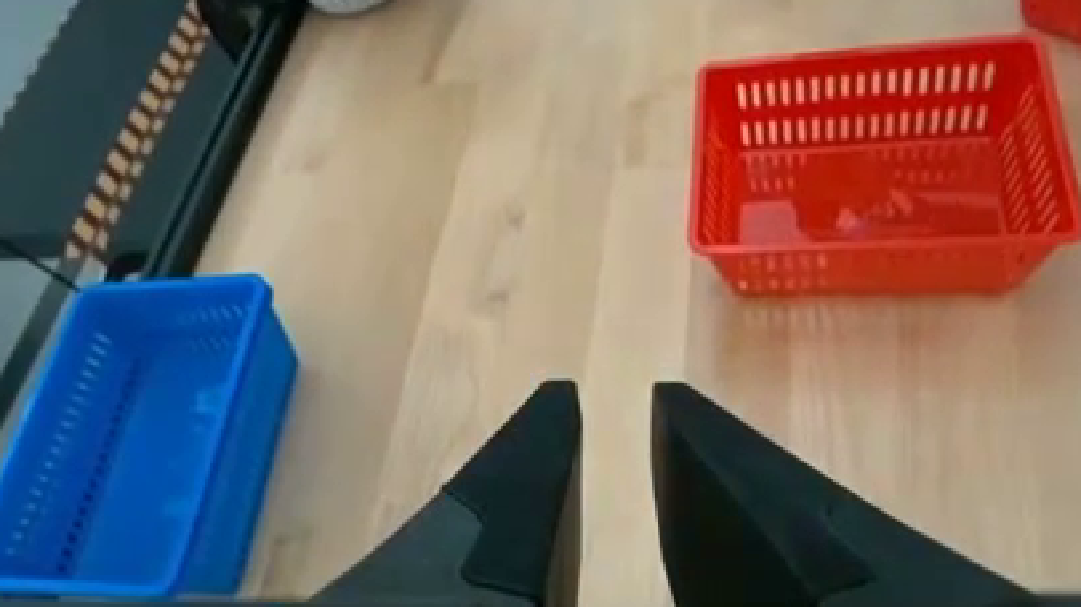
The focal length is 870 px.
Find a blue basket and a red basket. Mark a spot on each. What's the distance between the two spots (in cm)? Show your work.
Blue basket: at (123, 501), depth ≈ 43.2 cm
Red basket: at (887, 182), depth ≈ 41.9 cm
Gap in the image plane ≈ 41.1 cm
Depth gap = 43.2 − 41.9 = 1.3 cm
Straight-line distance = √(gap in the image plane² + depth gap²) = √(41.1² + 1.3²) = 41.1 cm
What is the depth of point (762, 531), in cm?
6.8
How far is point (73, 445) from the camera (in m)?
0.427
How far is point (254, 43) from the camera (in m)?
0.596
